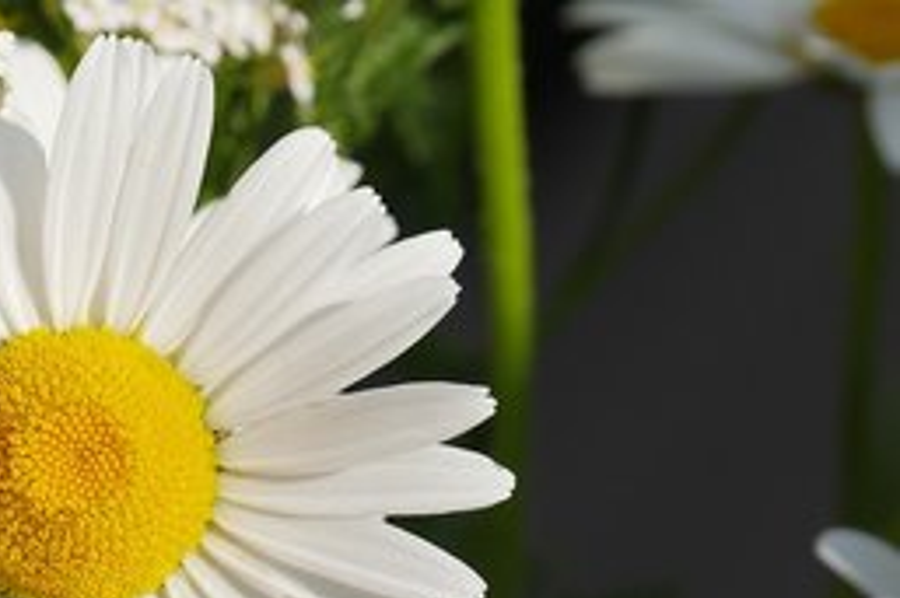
which one is more distant the green stem seen at (863,337) or the yellow pollen disc seen at (75,470) The green stem is deeper.
Distance from the yellow pollen disc seen at (75,470) to the green stem seen at (863,337)? I get 105 mm.
Kindly provide the distance between the large daisy flower seen at (78,463) and the white petal seen at (89,173). Roughly 17 mm.
Need depth of the large daisy flower seen at (78,463) from the camera. That's 233 mm.
Compute the depth of the white petal seen at (89,173) in camera coordinates. I'd say 232 mm.
Determine whether the spot at pixel (131,477) is located at a distance greater than 100 mm from the camera. (yes/no) Yes
Are the camera and the spot at pixel (82,494) more than 100 mm apart? (yes/no) Yes
Tell me the distance from the camera to the spot at pixel (400,578). The spot at pixel (400,578) sits about 225 mm away.
